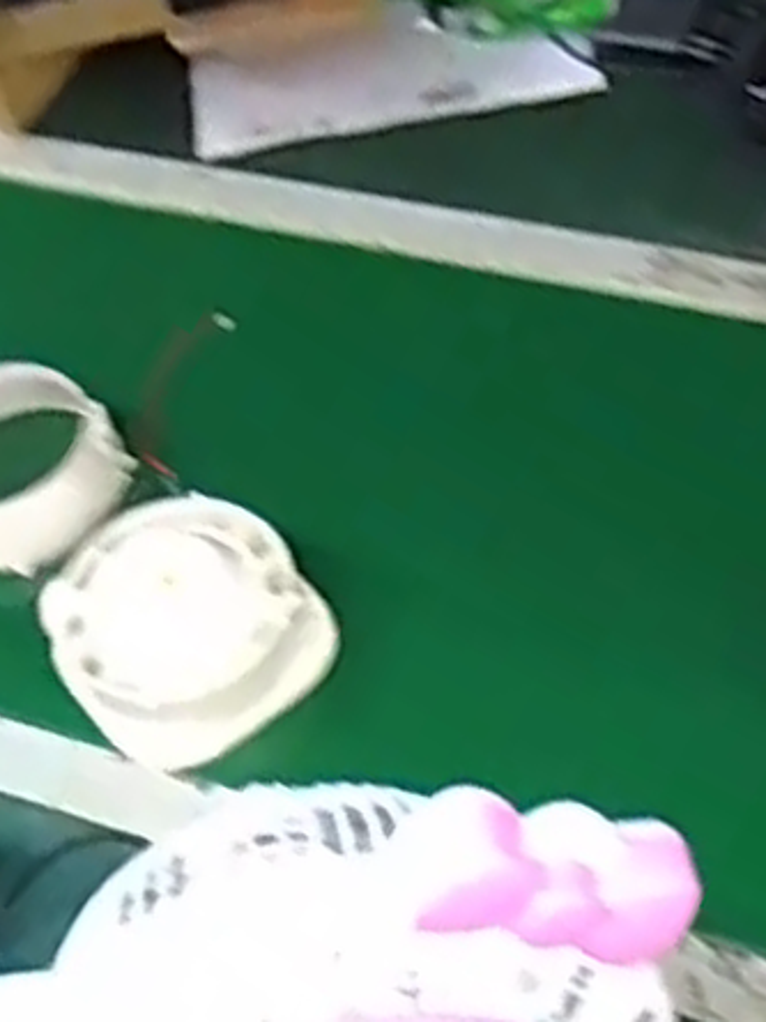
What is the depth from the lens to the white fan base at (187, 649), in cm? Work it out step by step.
Edge pixels: (77, 703), (288, 547)
Real span across the view: about 14.9 cm
Span in pixels = sqrt((288 - 77)^2 + (703 - 547)^2) = 262 px
Focal length: about 1540 px
Depth = focal length * real span / span in pixels = 1540 * 14.9 / 262 = 87.6 cm
